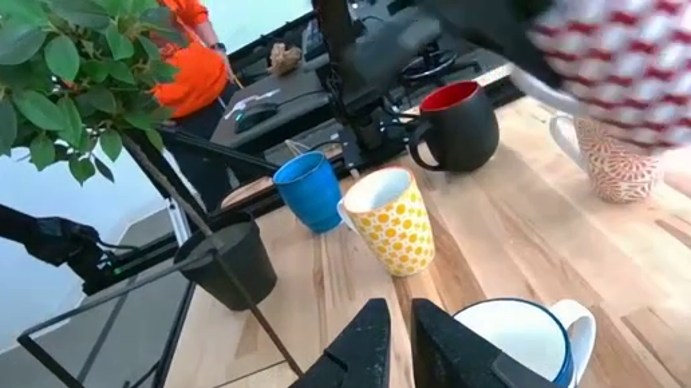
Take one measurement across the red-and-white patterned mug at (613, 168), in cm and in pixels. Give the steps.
Real size ≈ 12.0 cm
Endpoints: (551, 132), (651, 191)
Size in pixels = √((651 − 551)² + (191 − 132)²) = 116 px
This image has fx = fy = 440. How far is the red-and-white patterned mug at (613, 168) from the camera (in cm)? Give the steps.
Distance from the camera = focal length × real size / size in pixels = 440 × 12.0 / 116 = 45.5 cm
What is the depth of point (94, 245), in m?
0.819
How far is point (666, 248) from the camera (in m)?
0.396
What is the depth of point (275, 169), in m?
0.789
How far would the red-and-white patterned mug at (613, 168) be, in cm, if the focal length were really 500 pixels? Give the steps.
Distance from the camera = focal length × real size / size in pixels = 500 × 12.0 / 116 = 51.7 cm
